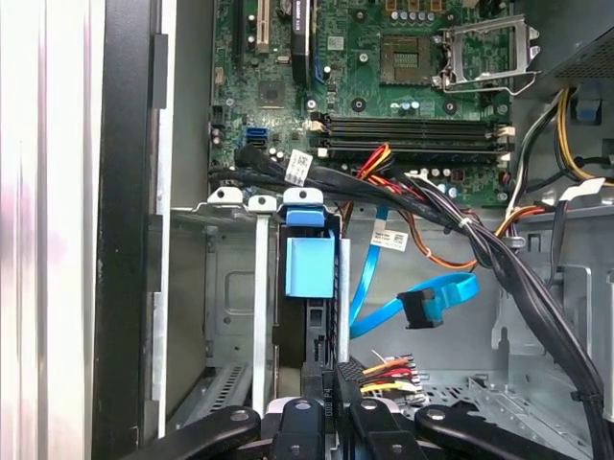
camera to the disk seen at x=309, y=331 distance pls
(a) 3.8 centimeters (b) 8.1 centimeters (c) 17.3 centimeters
c
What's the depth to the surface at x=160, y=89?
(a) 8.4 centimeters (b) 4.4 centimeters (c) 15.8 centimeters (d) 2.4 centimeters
c
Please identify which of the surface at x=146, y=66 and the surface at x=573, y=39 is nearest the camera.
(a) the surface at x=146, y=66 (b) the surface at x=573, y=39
a
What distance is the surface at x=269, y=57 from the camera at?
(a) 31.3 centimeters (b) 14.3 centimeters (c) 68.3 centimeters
a
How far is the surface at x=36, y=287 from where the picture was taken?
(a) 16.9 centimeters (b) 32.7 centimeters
b
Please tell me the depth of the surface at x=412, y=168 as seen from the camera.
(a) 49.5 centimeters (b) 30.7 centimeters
b
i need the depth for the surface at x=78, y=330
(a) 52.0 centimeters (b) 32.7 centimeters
b
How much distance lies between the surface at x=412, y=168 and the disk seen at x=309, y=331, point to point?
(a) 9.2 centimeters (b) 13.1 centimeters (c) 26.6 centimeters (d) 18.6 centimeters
d
